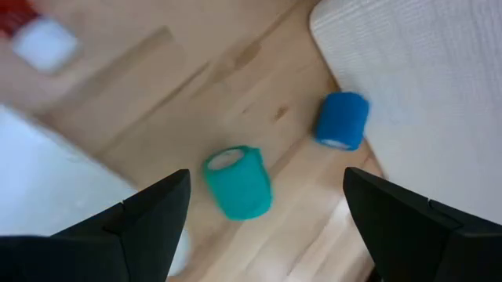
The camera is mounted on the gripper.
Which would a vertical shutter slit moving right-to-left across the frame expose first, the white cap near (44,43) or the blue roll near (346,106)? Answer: The blue roll
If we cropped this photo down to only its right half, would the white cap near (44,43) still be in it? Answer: No
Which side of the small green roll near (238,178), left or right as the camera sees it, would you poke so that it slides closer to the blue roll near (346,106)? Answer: Left
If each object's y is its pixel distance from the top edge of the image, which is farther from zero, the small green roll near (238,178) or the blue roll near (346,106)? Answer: The small green roll
